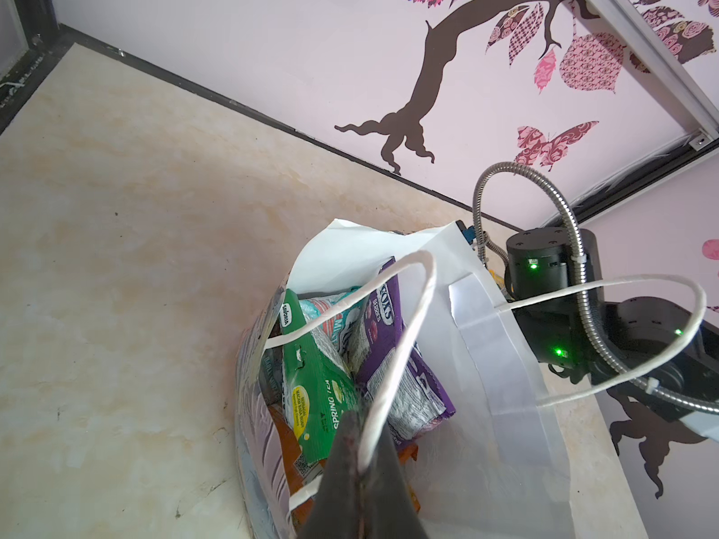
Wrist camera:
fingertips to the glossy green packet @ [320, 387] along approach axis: 9.1 cm
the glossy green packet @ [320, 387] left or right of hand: left
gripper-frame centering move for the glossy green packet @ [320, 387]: 2.5 cm left / 8.5 cm down
